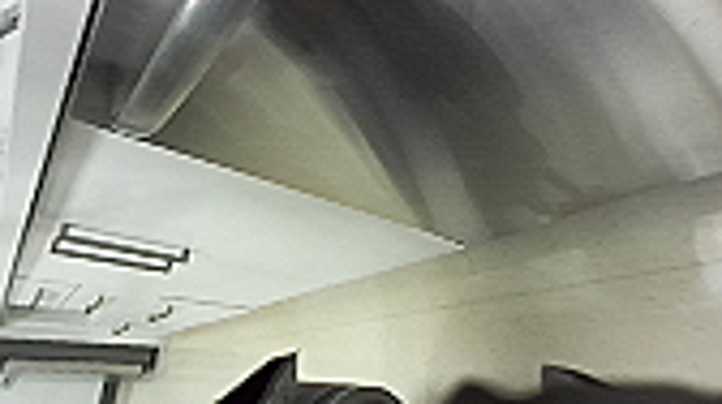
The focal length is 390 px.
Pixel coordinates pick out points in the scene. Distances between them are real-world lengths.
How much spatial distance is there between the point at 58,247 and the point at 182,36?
78.0cm

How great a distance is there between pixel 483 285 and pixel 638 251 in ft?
1.005

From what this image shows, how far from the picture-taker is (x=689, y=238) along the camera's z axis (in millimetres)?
640

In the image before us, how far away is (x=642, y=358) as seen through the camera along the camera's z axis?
642mm

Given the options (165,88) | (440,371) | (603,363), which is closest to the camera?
(165,88)

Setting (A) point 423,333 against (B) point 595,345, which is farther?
(A) point 423,333

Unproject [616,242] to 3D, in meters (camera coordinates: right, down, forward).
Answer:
(0.470, 0.076, 0.711)

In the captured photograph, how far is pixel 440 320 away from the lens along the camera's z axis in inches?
37.10

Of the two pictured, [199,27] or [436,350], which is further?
[436,350]

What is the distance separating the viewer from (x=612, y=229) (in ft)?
2.370

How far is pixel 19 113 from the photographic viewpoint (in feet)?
1.247

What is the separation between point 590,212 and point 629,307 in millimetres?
183

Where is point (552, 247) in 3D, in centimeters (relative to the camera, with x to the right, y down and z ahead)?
(39.2, 9.3, 79.3)

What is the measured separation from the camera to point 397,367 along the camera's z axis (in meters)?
1.006

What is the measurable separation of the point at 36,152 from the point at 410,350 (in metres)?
0.857

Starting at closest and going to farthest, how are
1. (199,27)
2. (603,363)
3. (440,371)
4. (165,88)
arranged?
1. (199,27)
2. (165,88)
3. (603,363)
4. (440,371)

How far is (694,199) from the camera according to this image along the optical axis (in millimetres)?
647

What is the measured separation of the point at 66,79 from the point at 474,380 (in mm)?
863

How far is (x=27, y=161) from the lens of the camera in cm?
46.5

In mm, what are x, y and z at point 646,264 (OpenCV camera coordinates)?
(496, 109, 672)

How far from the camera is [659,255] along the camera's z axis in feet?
2.172

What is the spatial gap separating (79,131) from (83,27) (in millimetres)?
213
